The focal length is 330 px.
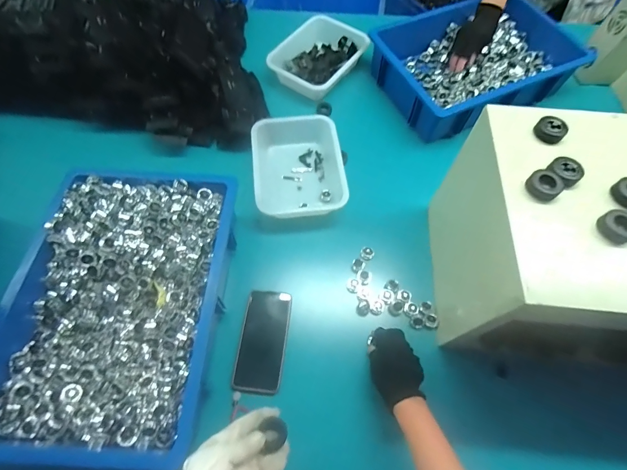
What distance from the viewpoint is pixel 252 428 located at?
0.430 metres

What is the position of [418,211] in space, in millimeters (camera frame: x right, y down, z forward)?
(259, -58, 825)

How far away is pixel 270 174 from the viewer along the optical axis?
0.756 meters

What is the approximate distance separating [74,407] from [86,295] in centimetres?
16.8

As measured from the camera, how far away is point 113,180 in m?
0.639

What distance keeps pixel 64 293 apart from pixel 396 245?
680 mm

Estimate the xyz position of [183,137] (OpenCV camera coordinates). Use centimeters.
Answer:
(-30.3, -22.8, 77.7)

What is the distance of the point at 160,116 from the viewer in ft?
2.488

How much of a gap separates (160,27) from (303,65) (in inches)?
14.78

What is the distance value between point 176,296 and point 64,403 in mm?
210

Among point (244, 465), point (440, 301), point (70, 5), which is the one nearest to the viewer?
point (244, 465)

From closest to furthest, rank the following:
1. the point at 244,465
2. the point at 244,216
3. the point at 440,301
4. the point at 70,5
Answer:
the point at 244,465
the point at 440,301
the point at 244,216
the point at 70,5

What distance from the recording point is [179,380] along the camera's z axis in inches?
19.13

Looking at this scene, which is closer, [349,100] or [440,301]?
[440,301]

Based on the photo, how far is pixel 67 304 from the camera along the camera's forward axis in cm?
56.4

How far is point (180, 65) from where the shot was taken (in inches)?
28.22

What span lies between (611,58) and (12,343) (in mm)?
1466

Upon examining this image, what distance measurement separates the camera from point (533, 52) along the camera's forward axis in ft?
3.140

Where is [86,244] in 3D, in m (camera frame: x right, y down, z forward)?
(-0.382, 0.017, 0.561)

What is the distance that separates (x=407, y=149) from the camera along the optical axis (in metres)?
0.858

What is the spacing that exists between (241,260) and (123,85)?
47.1 cm

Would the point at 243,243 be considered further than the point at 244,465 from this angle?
Yes

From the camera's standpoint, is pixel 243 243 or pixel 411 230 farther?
pixel 411 230
